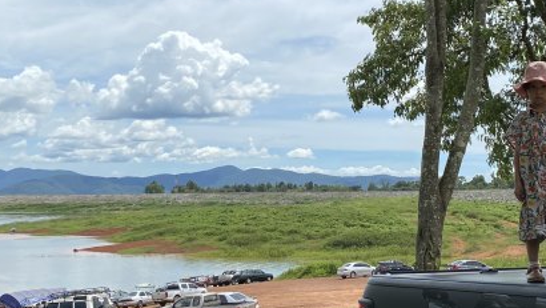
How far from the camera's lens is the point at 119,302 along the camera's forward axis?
40973 mm

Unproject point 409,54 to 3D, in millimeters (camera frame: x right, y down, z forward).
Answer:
(3114, -2275, 18233)

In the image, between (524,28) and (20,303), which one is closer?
(524,28)

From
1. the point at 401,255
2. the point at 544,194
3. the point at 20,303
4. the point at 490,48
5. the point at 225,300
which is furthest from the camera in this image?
the point at 401,255

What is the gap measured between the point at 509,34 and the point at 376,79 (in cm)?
328

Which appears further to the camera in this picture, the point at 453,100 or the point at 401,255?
the point at 401,255

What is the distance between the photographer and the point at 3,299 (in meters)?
40.4

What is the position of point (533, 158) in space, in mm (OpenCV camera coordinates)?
(1529, 26, 4661)

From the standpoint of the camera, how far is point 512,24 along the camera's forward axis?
16.8 meters

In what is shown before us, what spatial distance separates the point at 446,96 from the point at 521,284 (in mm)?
14827

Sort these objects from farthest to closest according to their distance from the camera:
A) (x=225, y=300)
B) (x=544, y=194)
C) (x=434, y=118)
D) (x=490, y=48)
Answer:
1. (x=225, y=300)
2. (x=490, y=48)
3. (x=434, y=118)
4. (x=544, y=194)

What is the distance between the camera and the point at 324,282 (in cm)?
4445

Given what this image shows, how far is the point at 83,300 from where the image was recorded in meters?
29.5

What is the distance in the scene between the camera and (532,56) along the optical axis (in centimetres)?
1718

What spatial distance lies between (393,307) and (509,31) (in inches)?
547

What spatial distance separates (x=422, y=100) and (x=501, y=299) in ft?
52.4

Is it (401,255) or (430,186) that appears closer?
(430,186)

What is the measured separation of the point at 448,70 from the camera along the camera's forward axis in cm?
1771

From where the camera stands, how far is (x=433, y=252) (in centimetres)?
1244

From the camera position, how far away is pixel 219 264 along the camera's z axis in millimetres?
76360

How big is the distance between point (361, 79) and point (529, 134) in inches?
559

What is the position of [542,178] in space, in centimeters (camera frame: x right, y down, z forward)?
(156, 14, 459)

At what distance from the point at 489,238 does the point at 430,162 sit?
6480 cm
